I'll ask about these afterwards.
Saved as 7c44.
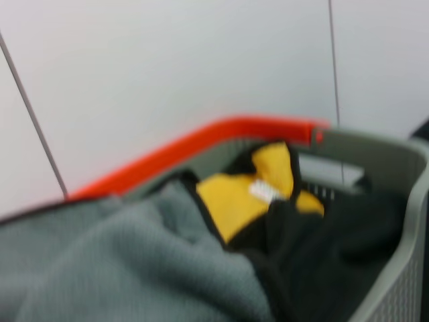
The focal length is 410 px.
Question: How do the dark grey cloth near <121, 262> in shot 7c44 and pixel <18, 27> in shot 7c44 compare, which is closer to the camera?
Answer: Of the dark grey cloth near <121, 262> in shot 7c44 and pixel <18, 27> in shot 7c44, nearest the camera position is the dark grey cloth near <121, 262> in shot 7c44.

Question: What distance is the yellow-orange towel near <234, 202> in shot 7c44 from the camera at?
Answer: The yellow-orange towel near <234, 202> in shot 7c44 is at a depth of 0.333 m.

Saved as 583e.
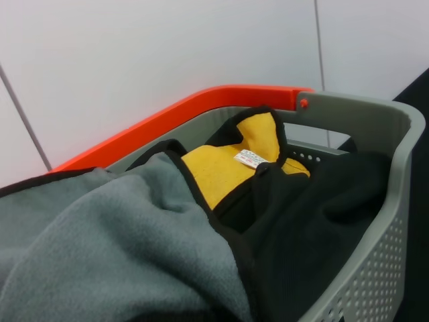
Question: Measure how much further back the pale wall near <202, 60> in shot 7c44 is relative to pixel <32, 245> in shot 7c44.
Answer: The depth of the pale wall near <202, 60> in shot 7c44 exceeds that of pixel <32, 245> in shot 7c44 by 0.110 m.

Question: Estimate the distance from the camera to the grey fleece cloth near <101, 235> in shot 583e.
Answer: Looking through the camera, the grey fleece cloth near <101, 235> in shot 583e is about 0.207 m away.

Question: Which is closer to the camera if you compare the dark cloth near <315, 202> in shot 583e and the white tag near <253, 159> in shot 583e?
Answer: From the camera's viewpoint, the closer of the dark cloth near <315, 202> in shot 583e and the white tag near <253, 159> in shot 583e is the dark cloth.

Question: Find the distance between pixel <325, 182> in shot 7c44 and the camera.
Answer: Pixel <325, 182> in shot 7c44 sits 0.405 m from the camera.

